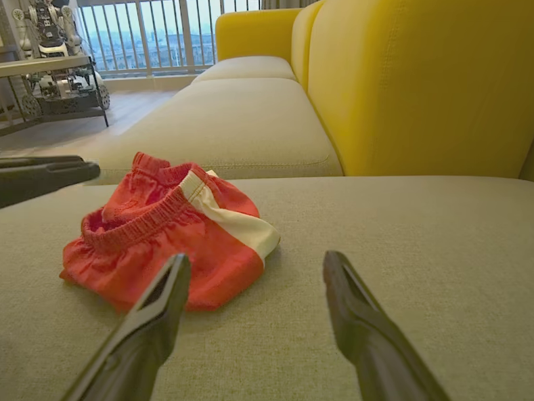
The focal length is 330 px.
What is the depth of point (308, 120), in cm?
89.8
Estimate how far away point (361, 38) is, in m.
0.623
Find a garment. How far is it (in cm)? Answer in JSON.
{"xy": [168, 227], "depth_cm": 26.2}
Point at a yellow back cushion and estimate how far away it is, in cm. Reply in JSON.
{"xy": [426, 64], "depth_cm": 52.8}
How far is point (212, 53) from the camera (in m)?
3.764
